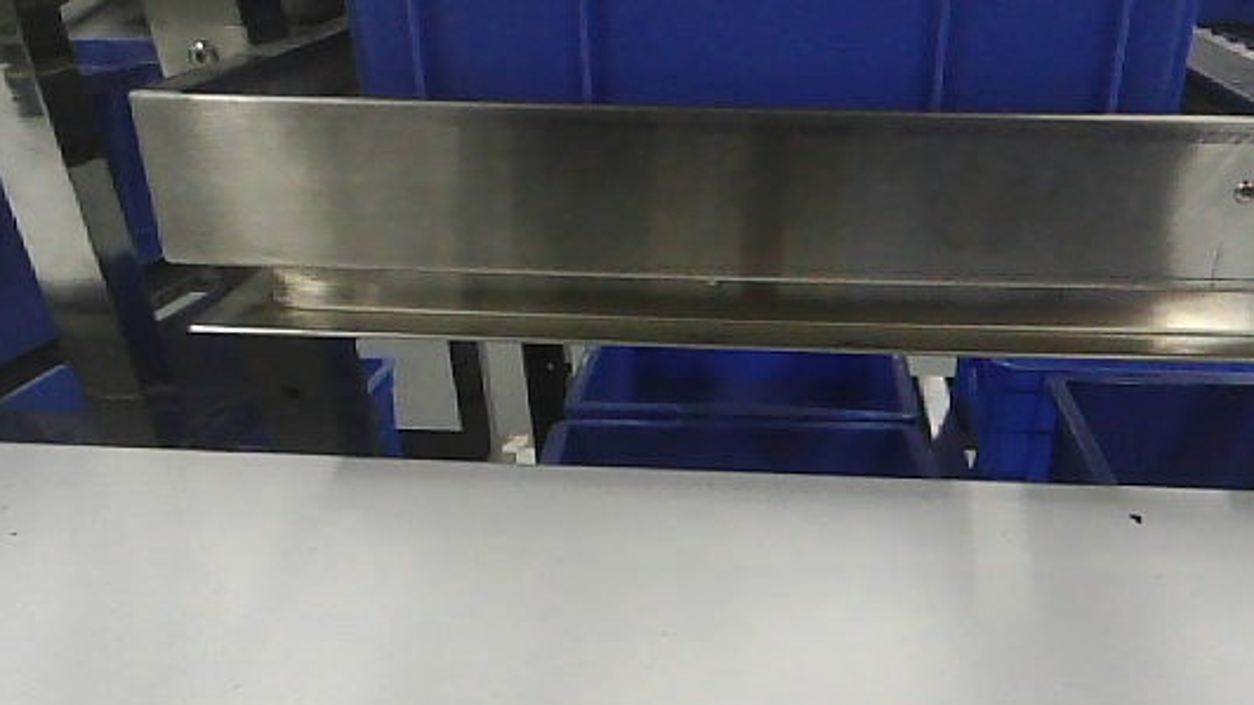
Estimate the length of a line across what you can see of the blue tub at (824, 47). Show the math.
Real size: about 32.6 cm
Endpoints: (357, 47), (1189, 47)
Size in the image = 1189 - 357 = 832 px
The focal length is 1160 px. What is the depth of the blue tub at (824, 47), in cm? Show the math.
Depth = focal length * real size / size in the image = 1160 * 32.6 / 832 = 45.5 cm
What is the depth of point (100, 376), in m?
0.657
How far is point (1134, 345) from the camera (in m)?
0.509
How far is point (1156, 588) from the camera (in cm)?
49.2
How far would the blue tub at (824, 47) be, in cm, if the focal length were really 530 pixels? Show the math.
Depth = focal length * real size / size in the image = 530 * 32.6 / 832 = 20.8 cm
